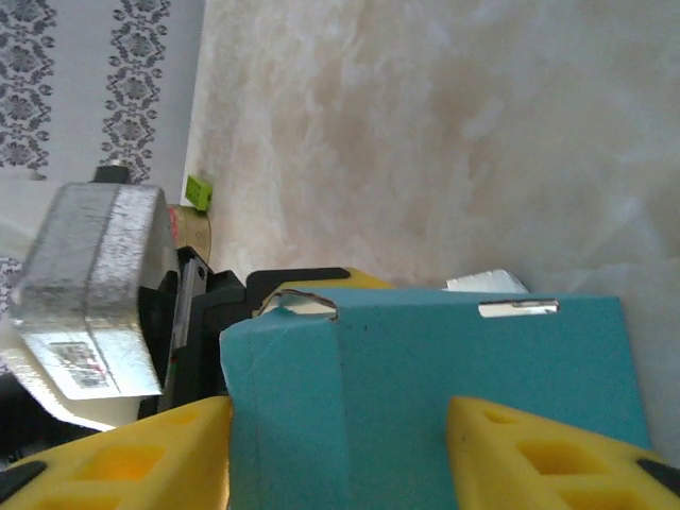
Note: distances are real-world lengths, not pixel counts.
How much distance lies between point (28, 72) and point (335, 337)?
2.163ft

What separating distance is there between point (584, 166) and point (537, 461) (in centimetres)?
14.2

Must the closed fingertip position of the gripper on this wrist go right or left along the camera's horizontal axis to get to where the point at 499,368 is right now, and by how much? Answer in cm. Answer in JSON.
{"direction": "right", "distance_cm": 4.0}

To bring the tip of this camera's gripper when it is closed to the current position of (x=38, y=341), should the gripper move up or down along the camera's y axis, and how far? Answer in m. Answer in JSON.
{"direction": "up", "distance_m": 0.019}

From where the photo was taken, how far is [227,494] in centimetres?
8.6

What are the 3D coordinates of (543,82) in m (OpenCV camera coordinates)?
(0.092, -0.080, 0.187)

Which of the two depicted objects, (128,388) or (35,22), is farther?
(35,22)

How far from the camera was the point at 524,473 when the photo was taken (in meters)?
0.060

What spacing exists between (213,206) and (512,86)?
1.309 feet

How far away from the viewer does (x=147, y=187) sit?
0.104 m

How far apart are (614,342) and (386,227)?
147mm

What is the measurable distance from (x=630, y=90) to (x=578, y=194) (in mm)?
42

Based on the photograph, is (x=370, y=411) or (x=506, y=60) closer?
(x=370, y=411)

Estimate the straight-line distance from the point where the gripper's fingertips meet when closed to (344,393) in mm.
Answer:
15

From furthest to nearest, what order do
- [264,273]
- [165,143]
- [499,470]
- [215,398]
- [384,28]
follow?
[165,143], [384,28], [264,273], [215,398], [499,470]

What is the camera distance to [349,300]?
93 mm

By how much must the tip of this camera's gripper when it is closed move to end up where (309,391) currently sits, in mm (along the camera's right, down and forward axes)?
(-7, -10, -12)

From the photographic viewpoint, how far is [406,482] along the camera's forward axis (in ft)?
0.281

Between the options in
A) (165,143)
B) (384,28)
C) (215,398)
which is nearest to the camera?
(215,398)

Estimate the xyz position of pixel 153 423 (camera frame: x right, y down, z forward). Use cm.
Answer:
(-3.4, 3.0, 7.7)

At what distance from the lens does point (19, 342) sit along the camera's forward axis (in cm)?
8.2

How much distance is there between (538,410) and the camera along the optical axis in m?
0.114

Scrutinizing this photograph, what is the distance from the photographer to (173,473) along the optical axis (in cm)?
6.1

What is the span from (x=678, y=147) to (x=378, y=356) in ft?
0.463

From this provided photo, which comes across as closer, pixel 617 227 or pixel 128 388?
pixel 128 388

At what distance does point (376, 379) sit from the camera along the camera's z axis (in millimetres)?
86

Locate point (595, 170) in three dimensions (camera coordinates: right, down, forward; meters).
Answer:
(0.104, -0.036, 0.169)
